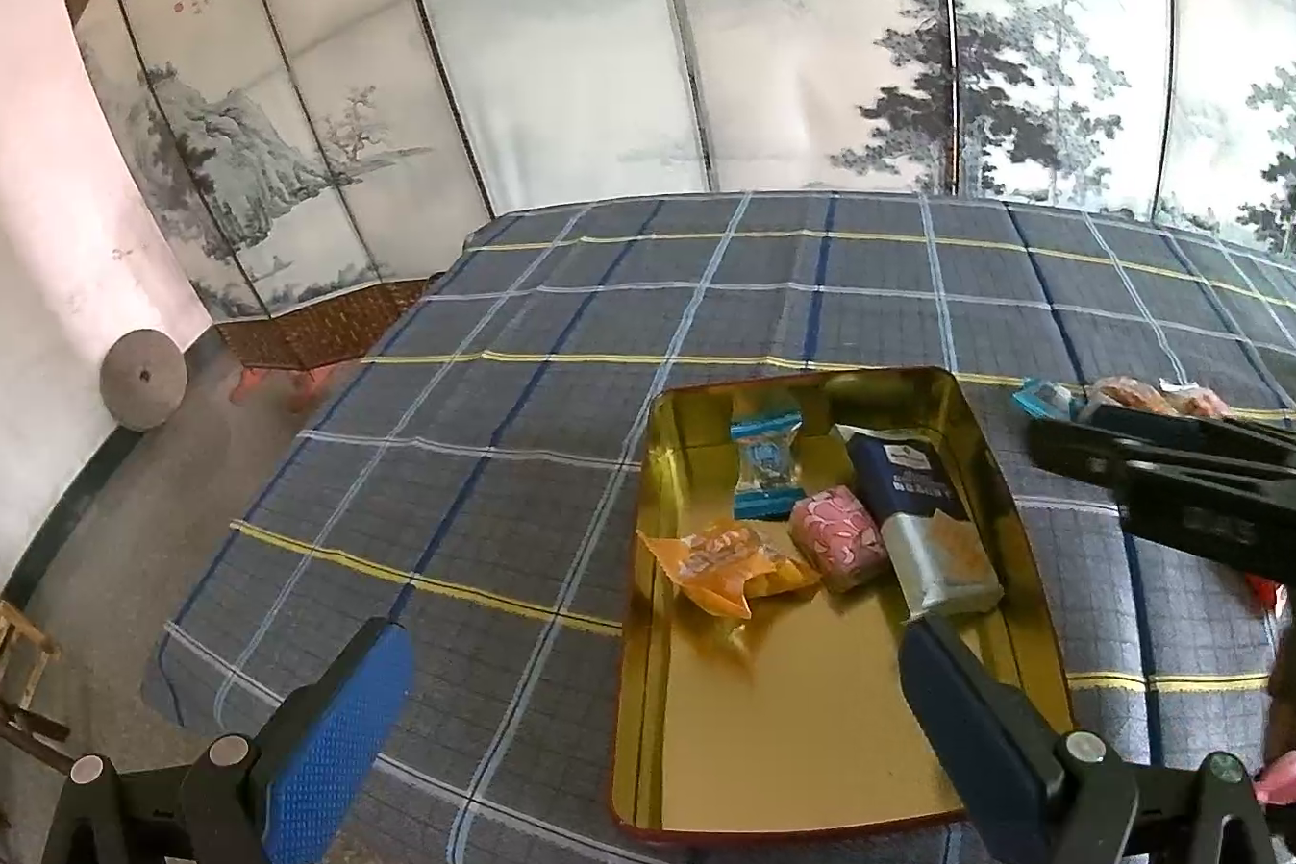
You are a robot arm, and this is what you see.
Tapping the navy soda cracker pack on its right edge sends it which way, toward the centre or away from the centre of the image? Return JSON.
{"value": "toward the centre"}
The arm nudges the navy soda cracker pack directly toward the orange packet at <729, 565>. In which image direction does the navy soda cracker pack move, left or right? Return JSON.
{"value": "left"}
